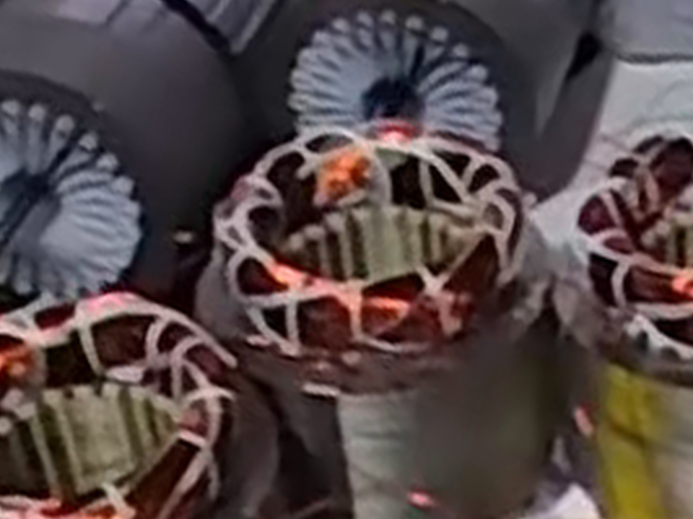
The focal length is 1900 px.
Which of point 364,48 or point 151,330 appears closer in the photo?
point 151,330

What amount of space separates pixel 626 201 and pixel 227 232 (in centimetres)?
17.4

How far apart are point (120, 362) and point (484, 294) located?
153 mm

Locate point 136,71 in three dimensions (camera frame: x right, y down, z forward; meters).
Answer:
(-0.115, -0.104, 1.058)

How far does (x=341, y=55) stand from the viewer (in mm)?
1055

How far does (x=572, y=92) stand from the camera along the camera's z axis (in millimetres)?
1210

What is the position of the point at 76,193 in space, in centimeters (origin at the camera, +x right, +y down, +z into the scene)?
(-14.0, -3.5, 100.5)

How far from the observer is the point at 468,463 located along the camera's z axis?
867 millimetres

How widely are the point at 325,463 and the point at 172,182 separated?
0.331 m

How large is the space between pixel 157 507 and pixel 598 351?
196mm

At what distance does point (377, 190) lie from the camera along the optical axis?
0.880m

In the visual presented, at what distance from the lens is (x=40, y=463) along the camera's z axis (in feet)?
2.666

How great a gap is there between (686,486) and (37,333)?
12.16 inches

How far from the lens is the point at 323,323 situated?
0.797m

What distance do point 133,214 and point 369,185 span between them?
0.172 meters

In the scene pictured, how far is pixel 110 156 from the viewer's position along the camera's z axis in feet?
3.222

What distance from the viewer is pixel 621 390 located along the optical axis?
790 mm

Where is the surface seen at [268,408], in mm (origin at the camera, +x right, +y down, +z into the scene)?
(-31, 61, 785)

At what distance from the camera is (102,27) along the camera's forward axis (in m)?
1.047
